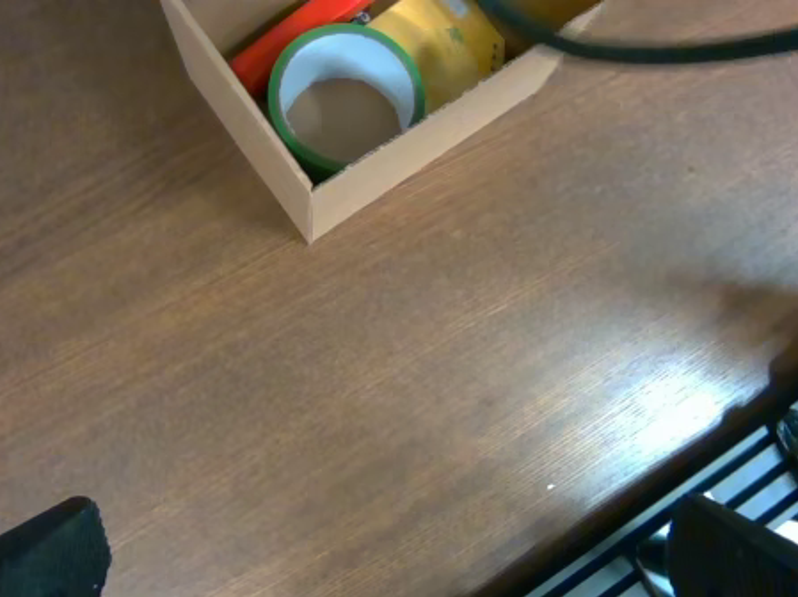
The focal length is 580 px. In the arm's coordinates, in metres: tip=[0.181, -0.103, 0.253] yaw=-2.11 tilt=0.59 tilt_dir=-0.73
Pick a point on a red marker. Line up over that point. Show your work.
Red marker: at (256, 64)
Going straight down, the gripper lands at: (337, 426)
Gap right in the picture: about -0.055 m
Gap up in the picture: about 0.214 m
Picture right, in the arm's axes = (cos(yaw), sin(yaw)) = (cos(-2.11), sin(-2.11)) = (-0.513, -0.858)
Picture up, in the arm's axes = (-sin(yaw), cos(yaw)) = (0.858, -0.513)
Move = gap right * picture right + gap up * picture up = -0.055 * (-0.513, -0.858) + 0.214 * (0.858, -0.513) = (0.212, -0.063) m
New position = tip + move = (0.181, -0.103) + (0.212, -0.063) = (0.393, -0.166) m
Distance to move = sqrt(0.212^2 + (-0.063)^2) = 0.221 m
Lined up before the move (within 0.02 m)? 0.221 >= 0.02, so no
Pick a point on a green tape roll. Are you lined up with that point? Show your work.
Green tape roll: at (343, 52)
Going straight down, the gripper lands at: (337, 426)
Gap right in the picture: about -0.004 m
Gap up in the picture: about 0.226 m
Picture right, in the arm's axes = (cos(yaw), sin(yaw)) = (cos(-2.11), sin(-2.11)) = (-0.513, -0.858)
Picture up, in the arm's axes = (-sin(yaw), cos(yaw)) = (0.858, -0.513)
Move = gap right * picture right + gap up * picture up = -0.004 * (-0.513, -0.858) + 0.226 * (0.858, -0.513) = (0.196, -0.113) m
New position = tip + move = (0.181, -0.103) + (0.196, -0.113) = (0.377, -0.216) m
Distance to move = sqrt(0.196^2 + (-0.113)^2) = 0.226 m
Lined up (within 0.02 m)? 0.226 >= 0.02, so no
